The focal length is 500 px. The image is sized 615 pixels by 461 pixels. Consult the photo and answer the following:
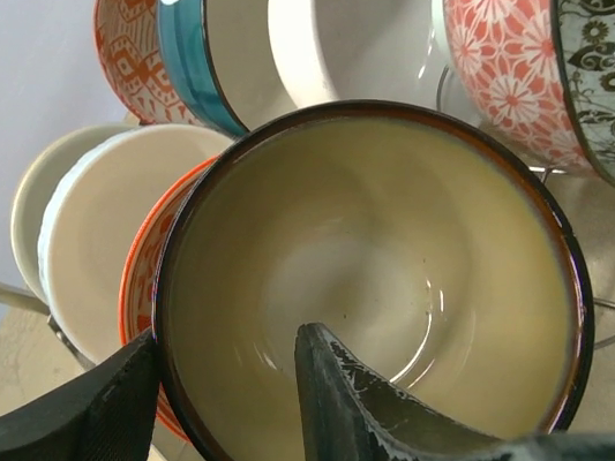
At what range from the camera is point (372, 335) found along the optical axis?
16.8 cm

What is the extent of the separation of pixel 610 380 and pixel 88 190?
0.209 m

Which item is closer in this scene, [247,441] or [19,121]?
[247,441]

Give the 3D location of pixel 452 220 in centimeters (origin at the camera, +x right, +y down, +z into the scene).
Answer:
(4.4, -0.3, 15.6)

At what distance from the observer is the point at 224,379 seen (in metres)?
0.139

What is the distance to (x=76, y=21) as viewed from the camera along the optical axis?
522mm

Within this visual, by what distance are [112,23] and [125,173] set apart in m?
0.133

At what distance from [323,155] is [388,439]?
0.095 metres

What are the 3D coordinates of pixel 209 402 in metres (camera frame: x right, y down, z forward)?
(-0.027, 0.047, 0.131)

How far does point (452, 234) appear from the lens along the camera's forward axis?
0.157 metres

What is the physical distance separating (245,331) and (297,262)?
0.028 m

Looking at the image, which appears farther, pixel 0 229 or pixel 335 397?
pixel 0 229

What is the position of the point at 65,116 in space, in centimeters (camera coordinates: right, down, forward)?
(-28.0, -13.1, 55.3)

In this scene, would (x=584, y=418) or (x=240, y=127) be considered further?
(x=240, y=127)

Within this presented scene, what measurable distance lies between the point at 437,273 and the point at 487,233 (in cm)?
2.0

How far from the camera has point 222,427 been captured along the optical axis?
0.426 feet

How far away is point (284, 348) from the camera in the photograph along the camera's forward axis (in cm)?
15.8

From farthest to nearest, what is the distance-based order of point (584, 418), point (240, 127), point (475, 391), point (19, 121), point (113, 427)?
point (19, 121)
point (240, 127)
point (584, 418)
point (475, 391)
point (113, 427)

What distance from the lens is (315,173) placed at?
0.149 meters

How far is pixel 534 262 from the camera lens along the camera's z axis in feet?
0.489

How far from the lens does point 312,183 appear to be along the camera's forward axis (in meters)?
0.151

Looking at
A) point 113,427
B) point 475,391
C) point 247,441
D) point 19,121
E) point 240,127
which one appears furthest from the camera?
point 19,121

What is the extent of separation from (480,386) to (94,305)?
0.150 meters
